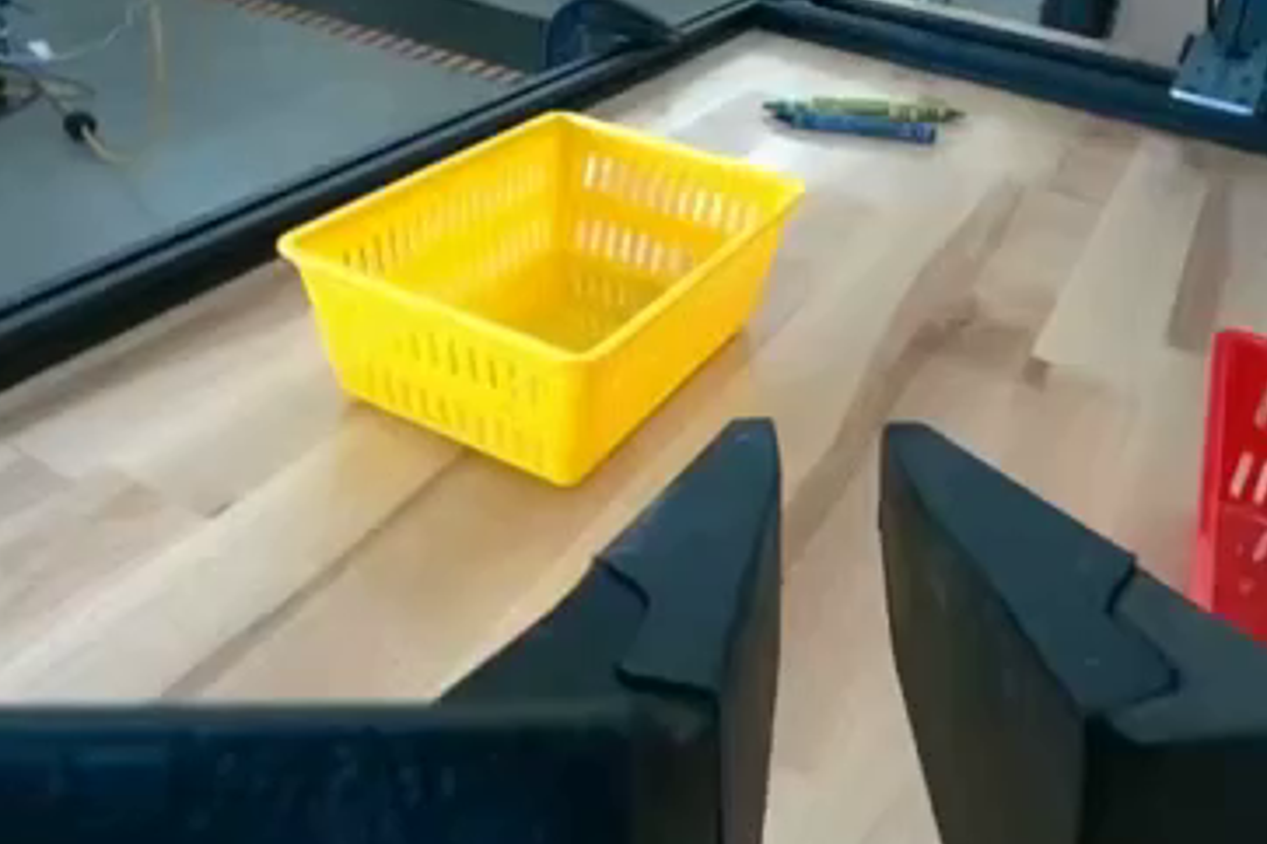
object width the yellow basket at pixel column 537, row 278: 13 centimetres
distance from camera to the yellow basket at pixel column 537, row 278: 44 centimetres
